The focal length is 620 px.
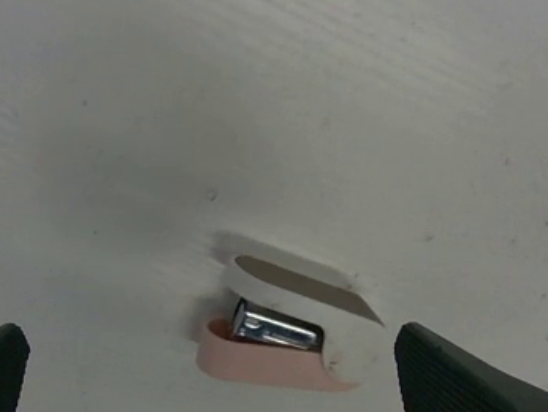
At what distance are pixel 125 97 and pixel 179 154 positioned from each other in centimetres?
2.6

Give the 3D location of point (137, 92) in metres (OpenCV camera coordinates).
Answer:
(-0.045, -0.037, 0.205)

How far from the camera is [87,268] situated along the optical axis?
215 millimetres

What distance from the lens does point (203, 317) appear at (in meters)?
0.229

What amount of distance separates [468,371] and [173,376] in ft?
0.492

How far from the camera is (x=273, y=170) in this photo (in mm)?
221

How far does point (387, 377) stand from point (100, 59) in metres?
0.165

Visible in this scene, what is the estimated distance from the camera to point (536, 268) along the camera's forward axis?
0.836 ft

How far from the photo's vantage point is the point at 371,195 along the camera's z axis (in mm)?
232

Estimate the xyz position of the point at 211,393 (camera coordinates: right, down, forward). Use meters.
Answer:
(-0.025, 0.074, 0.238)

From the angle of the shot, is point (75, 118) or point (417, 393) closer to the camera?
point (417, 393)

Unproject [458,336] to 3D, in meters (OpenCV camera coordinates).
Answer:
(0.076, 0.054, 0.255)

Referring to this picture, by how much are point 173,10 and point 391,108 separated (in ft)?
0.270

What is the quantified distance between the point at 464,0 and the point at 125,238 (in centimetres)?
14.2

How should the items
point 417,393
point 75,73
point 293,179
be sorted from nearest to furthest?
1. point 417,393
2. point 75,73
3. point 293,179

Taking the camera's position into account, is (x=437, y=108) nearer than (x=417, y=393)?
No

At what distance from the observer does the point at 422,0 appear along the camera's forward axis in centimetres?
21.8

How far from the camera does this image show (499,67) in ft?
0.756

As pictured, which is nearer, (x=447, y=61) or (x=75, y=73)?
(x=75, y=73)

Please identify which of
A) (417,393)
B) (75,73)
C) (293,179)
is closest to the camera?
(417,393)

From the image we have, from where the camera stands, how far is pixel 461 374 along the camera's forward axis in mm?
107

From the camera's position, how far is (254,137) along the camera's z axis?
217 millimetres

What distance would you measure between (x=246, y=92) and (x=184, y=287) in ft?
0.239
